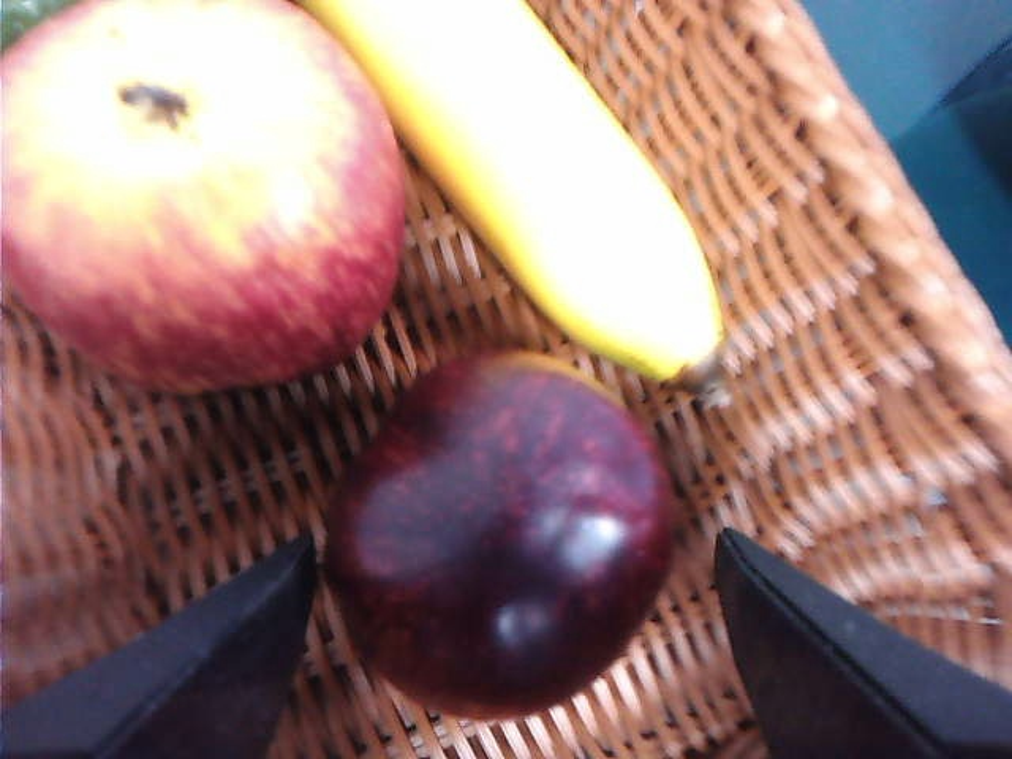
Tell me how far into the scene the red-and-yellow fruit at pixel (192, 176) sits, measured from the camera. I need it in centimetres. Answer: 10.6 cm
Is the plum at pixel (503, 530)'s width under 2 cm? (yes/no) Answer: No
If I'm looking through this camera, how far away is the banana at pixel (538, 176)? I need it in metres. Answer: 0.143 m
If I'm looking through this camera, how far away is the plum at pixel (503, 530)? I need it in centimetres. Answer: 10.1 cm
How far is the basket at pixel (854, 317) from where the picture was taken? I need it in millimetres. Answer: 139 mm
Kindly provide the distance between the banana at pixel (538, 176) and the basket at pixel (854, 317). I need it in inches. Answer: 2.7 in
